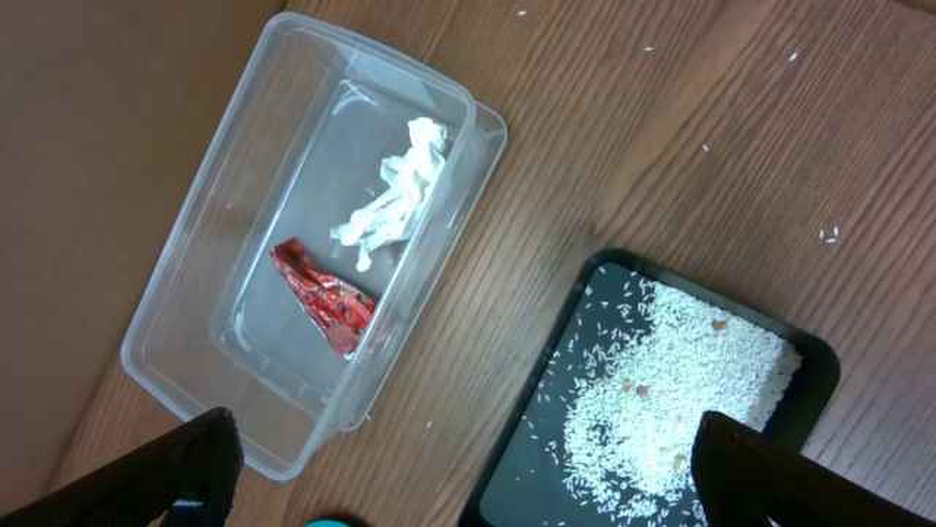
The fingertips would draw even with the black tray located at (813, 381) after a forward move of 0.206 m.
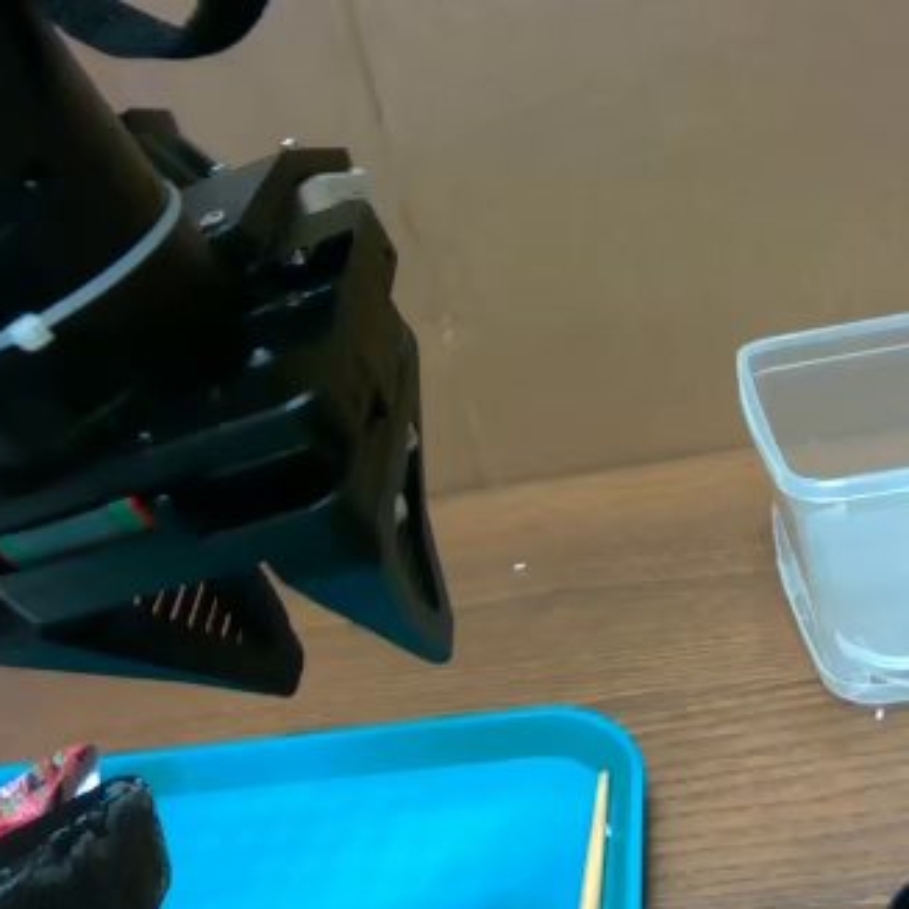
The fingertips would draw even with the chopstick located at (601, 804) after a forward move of 0.196 m.
